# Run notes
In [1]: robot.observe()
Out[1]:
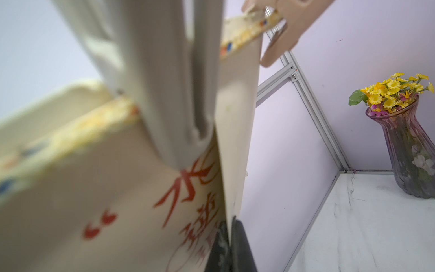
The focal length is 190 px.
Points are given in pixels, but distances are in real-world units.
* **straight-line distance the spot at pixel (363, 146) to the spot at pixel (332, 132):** 0.099 m
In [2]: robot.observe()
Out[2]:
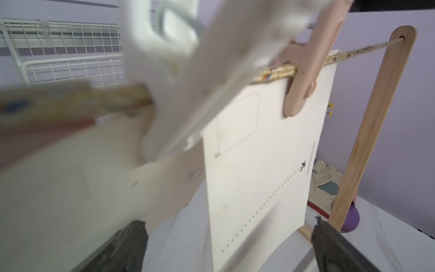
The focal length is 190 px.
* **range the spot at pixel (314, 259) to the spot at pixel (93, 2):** 0.644 m
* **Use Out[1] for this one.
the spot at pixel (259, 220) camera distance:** 0.491 m
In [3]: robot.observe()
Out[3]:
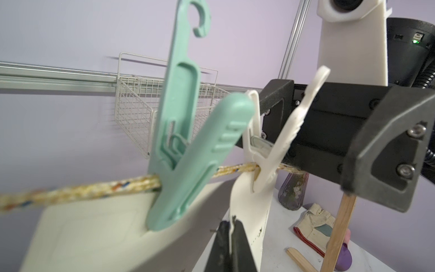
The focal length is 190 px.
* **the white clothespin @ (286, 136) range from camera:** 0.095 m
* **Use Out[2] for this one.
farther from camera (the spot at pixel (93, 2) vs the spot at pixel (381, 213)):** The spot at pixel (381, 213)
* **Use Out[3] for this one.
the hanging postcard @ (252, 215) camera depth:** 0.122 m
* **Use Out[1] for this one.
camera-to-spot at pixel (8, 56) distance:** 0.316 m
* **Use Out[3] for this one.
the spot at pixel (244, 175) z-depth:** 0.103 m
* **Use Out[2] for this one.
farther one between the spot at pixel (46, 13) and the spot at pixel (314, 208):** The spot at pixel (314, 208)
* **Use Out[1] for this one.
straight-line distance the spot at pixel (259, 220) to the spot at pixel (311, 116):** 0.372 m
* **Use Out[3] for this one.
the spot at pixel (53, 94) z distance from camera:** 0.341 m
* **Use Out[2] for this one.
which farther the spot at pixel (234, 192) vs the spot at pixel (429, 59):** The spot at pixel (429, 59)
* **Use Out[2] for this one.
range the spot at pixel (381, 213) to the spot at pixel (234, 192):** 0.722 m
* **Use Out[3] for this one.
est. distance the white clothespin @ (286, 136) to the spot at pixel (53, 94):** 0.401 m
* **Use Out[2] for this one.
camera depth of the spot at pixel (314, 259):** 0.437 m
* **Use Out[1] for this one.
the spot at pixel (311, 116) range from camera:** 0.634 m
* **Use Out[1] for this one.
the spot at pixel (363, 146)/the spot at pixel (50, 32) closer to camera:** The spot at pixel (50, 32)
